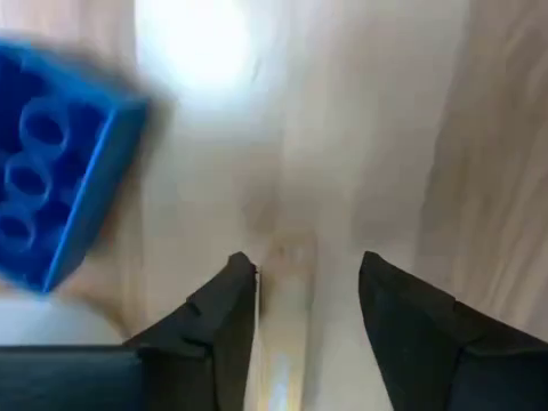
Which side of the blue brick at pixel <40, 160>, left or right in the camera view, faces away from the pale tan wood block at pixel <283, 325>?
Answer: left
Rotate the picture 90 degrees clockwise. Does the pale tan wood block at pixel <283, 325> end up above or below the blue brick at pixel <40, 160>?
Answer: below
